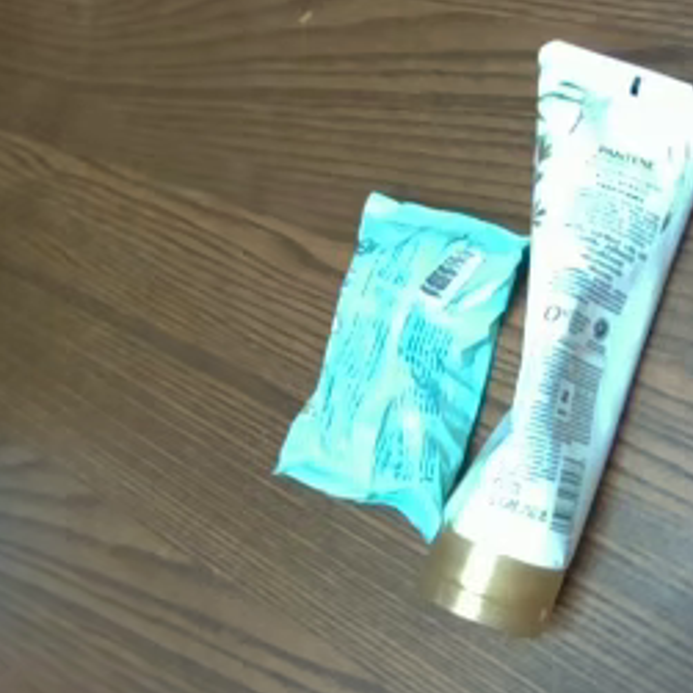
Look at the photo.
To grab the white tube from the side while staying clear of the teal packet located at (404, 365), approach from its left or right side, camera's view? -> Right.
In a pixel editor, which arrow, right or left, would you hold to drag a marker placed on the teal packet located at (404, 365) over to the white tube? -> Right.
